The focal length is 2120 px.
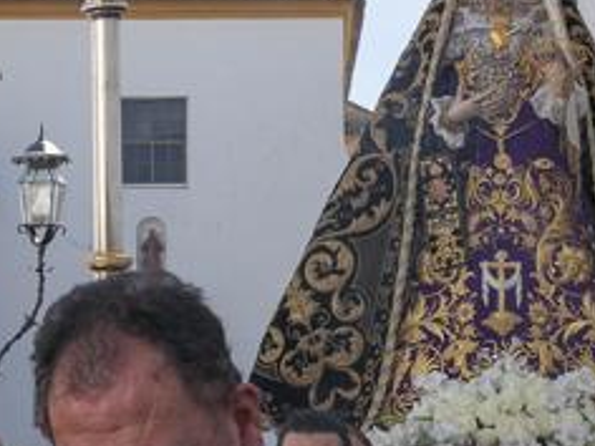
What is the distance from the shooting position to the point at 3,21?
34.7 m

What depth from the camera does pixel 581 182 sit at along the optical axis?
7.65 metres

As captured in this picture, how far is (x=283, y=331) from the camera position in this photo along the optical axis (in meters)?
7.57

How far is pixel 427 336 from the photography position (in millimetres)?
7453

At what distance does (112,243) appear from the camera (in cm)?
586

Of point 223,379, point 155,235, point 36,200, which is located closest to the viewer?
point 223,379

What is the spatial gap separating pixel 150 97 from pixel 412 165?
27.8 m

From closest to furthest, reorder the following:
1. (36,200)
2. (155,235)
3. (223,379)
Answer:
(223,379), (36,200), (155,235)

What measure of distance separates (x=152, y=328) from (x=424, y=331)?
194 inches

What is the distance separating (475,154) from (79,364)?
17.0ft

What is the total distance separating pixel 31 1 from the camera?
114 feet

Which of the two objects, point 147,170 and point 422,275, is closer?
point 422,275

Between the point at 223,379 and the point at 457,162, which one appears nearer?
the point at 223,379

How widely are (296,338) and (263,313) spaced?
27306mm

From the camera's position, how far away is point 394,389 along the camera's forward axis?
24.3 ft

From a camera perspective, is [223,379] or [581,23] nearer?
[223,379]

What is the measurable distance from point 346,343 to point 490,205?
2.32ft

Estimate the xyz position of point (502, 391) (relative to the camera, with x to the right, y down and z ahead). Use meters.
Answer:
(0.67, 0.55, 7.05)

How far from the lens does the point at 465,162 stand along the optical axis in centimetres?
766

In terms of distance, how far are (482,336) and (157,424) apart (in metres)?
4.97

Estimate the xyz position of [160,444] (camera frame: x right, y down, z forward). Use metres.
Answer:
(-0.16, 0.26, 2.51)

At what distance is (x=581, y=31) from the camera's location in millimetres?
7810

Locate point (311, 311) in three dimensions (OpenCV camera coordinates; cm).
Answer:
(5, 31, 762)
